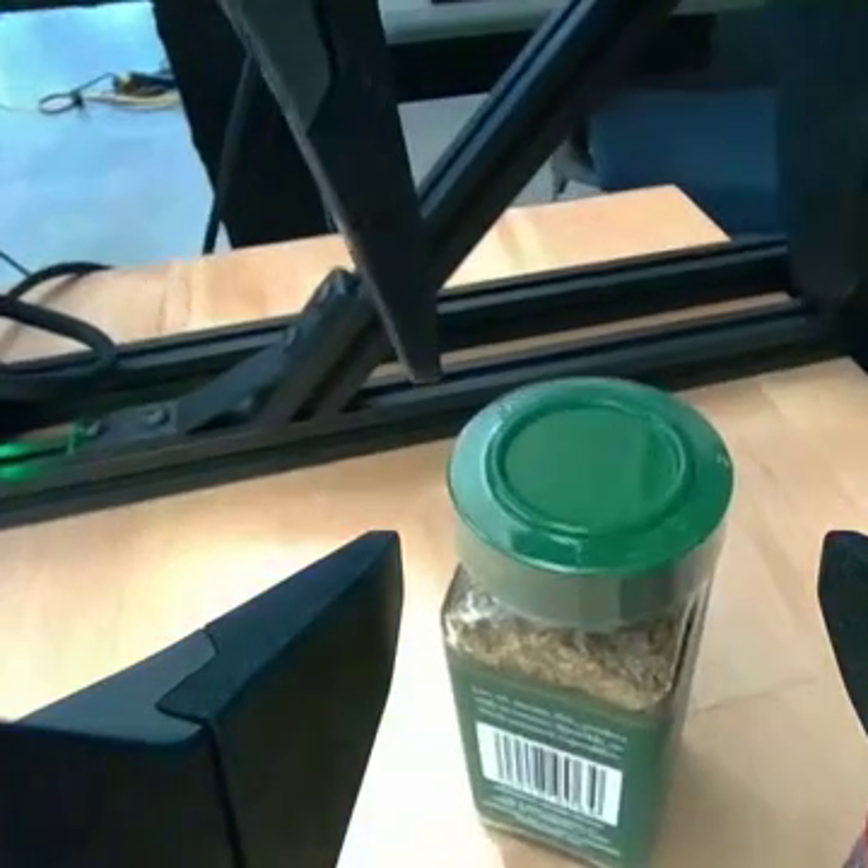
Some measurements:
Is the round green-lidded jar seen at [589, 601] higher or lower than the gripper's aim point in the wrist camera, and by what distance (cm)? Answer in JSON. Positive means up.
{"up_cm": -0.4}
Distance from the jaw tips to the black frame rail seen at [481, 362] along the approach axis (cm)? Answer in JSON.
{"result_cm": 19.2}
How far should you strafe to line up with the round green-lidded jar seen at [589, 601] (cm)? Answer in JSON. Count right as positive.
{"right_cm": -0.3}
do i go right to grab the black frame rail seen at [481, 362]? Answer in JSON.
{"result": false}
